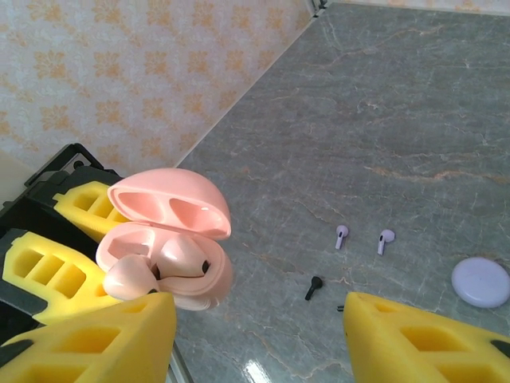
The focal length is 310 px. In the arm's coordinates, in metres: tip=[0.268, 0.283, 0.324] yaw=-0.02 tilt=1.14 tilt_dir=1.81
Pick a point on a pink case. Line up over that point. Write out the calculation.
Pink case: pixel (174, 207)
Where the gripper would land: (406, 379)
Offset right in the picture ≈ -0.023 m
Offset up in the picture ≈ 0.032 m
Picture right, in the arm's axes = (cos(yaw), sin(yaw)) = (cos(-0.02), sin(-0.02)) = (1.000, -0.020)
Picture up, in the arm's axes = (-sin(yaw), cos(yaw)) = (0.020, 1.000)
Move = offset right × picture right + offset up × picture up = -0.023 × (1.000, -0.020) + 0.032 × (0.020, 1.000) = (-0.022, 0.032) m
Goal = tip + move = (0.268, 0.283) + (-0.022, 0.032) = (0.246, 0.315) m
Length of the move = √((-0.022)² + 0.032²) = 0.039 m
Lined up before the move (within 0.02 m)? 0.039 ≥ 0.02, so no
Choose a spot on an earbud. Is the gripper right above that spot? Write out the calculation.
Earbud: pixel (386, 235)
Where the gripper would land: (406, 379)
Offset right in the picture ≈ 0.017 m (measured parallel to the ground, though from here the point appears left of the landing spot)
Offset up in the picture ≈ 0.151 m
Picture right, in the arm's axes = (cos(yaw), sin(yaw)) = (cos(-0.02), sin(-0.02)) = (1.000, -0.020)
Picture up, in the arm's axes = (-sin(yaw), cos(yaw)) = (0.020, 1.000)
Move = offset right × picture right + offset up × picture up = 0.017 × (1.000, -0.020) + 0.151 × (0.020, 1.000) = (0.020, 0.151) m
Goal = tip + move = (0.268, 0.283) + (0.020, 0.151) = (0.288, 0.434) m
Length of the move = √(0.020² + 0.151²) = 0.152 m
Lined up (within 0.02 m)? 0.152 ≥ 0.02, so no
